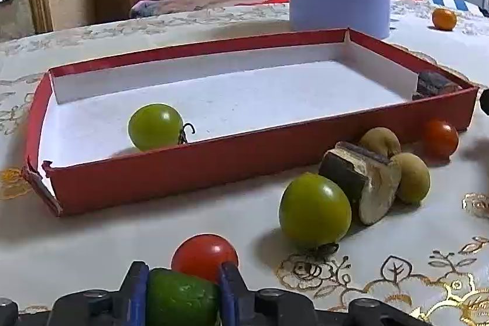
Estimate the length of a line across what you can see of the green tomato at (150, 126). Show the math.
True size: about 3.7 cm
Endpoints: (126, 130), (183, 121)
Size in pixels = sqrt((183 - 126)^2 + (130 - 121)^2) = 58 px
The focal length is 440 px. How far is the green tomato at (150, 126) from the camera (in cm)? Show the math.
Distance = focal length * true size / size in pixels = 440 * 3.7 / 58 = 28.1 cm
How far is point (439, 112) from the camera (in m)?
0.275
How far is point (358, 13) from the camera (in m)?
0.523
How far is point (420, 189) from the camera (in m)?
0.213
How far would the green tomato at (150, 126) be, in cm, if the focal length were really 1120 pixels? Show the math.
Distance = focal length * true size / size in pixels = 1120 * 3.7 / 58 = 71.4 cm
